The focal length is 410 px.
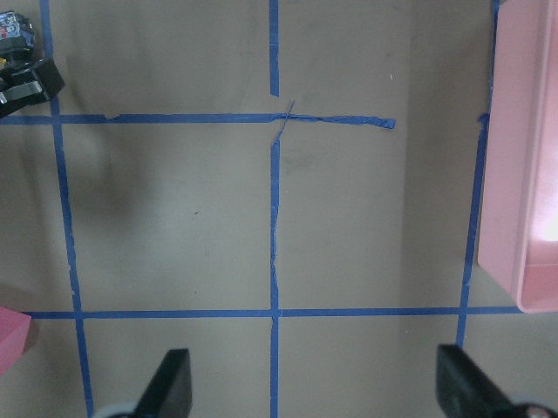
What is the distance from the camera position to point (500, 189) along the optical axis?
42.6 cm

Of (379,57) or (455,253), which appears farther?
(455,253)

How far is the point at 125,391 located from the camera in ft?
1.71

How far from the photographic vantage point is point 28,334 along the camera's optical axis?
0.50 meters

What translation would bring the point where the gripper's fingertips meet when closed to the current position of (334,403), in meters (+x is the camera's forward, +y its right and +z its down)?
(0.368, 0.059, 0.195)

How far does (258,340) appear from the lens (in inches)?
20.00

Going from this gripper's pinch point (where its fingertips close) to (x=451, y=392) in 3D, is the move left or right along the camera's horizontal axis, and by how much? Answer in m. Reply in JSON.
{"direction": "right", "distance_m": 0.044}

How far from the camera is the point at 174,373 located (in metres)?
0.13

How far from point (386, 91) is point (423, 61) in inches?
1.96

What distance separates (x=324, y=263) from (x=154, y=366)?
25.3 centimetres

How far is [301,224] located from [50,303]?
322mm

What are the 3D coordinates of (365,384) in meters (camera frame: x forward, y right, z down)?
(0.523, 0.111, 0.226)

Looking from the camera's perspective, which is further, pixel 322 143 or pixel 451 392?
pixel 322 143

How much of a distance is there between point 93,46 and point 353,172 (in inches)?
12.37

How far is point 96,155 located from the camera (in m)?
0.46

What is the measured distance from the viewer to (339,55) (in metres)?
0.44

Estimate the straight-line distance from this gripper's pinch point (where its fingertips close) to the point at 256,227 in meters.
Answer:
0.32

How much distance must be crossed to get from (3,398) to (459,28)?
711 mm

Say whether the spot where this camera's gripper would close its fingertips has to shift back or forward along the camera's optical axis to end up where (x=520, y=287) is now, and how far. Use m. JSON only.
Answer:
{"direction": "forward", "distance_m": 0.230}

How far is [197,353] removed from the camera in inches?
20.12

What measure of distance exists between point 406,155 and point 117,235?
0.35 metres

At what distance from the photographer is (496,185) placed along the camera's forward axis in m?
0.44

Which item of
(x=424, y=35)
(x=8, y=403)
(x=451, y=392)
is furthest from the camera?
(x=8, y=403)

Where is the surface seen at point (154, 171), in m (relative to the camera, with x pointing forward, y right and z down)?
(0.461, -0.143, -0.044)

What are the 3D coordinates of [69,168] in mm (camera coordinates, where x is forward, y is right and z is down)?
(459, -239, -48)

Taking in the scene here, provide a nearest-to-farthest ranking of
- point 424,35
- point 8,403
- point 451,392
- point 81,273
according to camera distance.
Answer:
point 451,392 < point 424,35 < point 81,273 < point 8,403

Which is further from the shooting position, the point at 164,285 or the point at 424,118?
the point at 164,285
